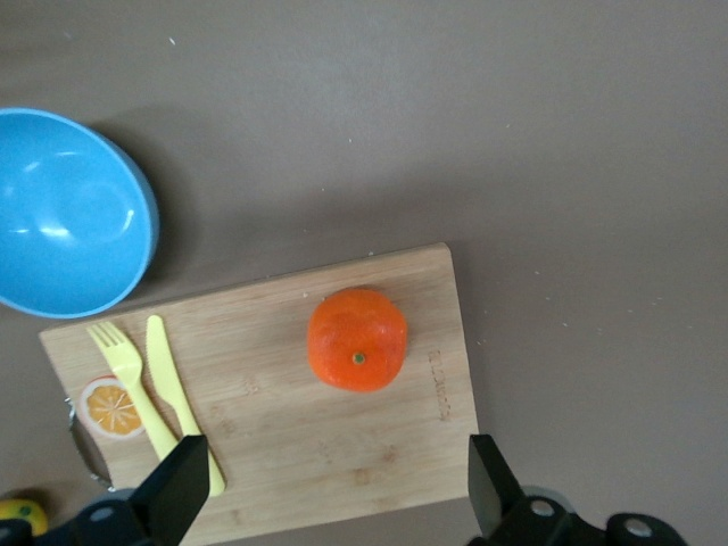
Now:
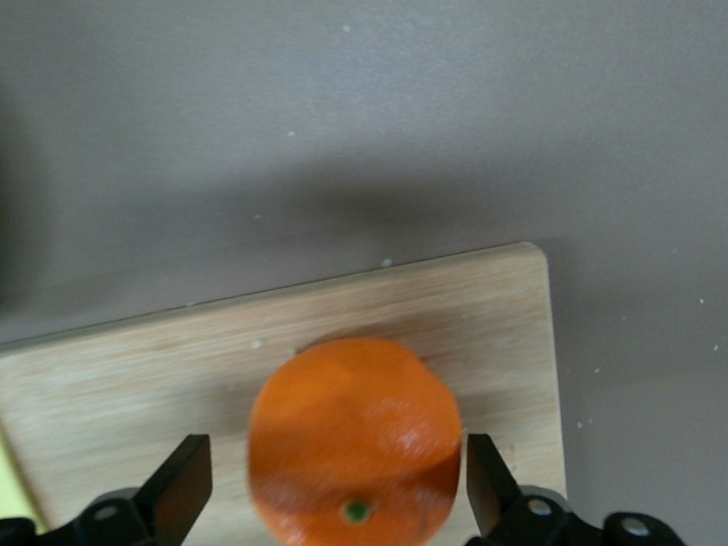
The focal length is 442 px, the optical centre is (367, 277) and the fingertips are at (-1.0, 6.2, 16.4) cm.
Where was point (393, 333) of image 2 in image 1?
[374, 288]
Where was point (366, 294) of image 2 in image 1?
[360, 269]
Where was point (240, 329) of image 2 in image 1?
[296, 287]
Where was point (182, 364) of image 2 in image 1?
[266, 306]
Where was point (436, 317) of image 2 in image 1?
[396, 280]
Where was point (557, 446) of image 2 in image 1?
[463, 351]
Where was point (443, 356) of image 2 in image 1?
[401, 301]
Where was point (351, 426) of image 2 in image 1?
[355, 322]
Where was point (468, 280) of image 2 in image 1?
[411, 261]
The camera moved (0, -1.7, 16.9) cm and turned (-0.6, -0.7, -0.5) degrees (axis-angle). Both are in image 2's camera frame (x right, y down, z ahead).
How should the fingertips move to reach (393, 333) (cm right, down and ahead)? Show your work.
Same point in image 1: (374, 288)
Lens distortion: small
Corrected for the turn = (374, 288) rotated by (0.6, 0.7, 0.5) degrees = (379, 283)
Shift in y = 283 - 333 = -50 px
Pixels from centre = 283 - 277 = 6 px
Depth = (focal length * move down - pixels from centre * move ahead) / shift = (442 * (-1.7) - 6 * 16.9) / (-50) = (-751.4 - 101.4) / (-50) = -852.8 / (-50) = 17.1 cm
Right of the camera = (x - centre x) * depth / focal length = (393 - 367) * 17.1 / 442 = 1.0 cm
Down from the camera = (y - centre y) * depth / focal length = (333 - 277) * 17.1 / 442 = 2.2 cm
From the fingertips = (right, down, depth) - fingertips = (1.0, 2.2, 17.1) - (-1.0, 6.2, 16.4) = (2.0, -4.0, 0.7) cm
Would closing now pinch that exact spot? no
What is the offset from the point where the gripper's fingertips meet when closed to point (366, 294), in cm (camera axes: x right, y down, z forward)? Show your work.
Same point in image 1: (360, 269)
Lens distortion: small
Corrected for the turn = (360, 269) rotated by (0.6, 0.7, 0.5) degrees = (365, 264)
Shift in y = 264 - 294 = -30 px
Pixels from centre = 264 - 277 = -13 px
Depth = (focal length * move down - pixels from centre * move ahead) / shift = (442 * (-1.7) - (-13) * 16.9) / (-30) = (-751.4 - (-219.7)) / (-30) = -531.7 / (-30) = 17.7 cm
Right of the camera = (x - centre x) * depth / focal length = (366 - 367) * 17.7 / 442 = 0.0 cm
Down from the camera = (y - centre y) * depth / focal length = (294 - 277) * 17.7 / 442 = 0.7 cm
From the fingertips = (right, down, depth) - fingertips = (0.0, 0.7, 17.7) - (-1.0, 6.2, 16.4) = (1.0, -5.5, 1.3) cm
Would closing now pinch that exact spot? no
